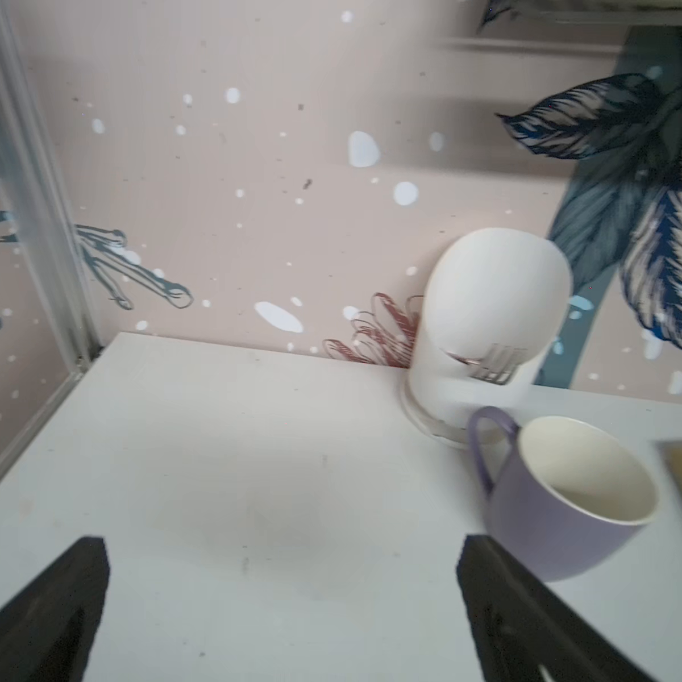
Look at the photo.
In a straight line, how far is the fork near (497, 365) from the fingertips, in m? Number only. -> 0.245
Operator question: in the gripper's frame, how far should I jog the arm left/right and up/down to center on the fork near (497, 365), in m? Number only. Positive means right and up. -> [0.156, -0.059]
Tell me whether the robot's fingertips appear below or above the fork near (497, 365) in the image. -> below
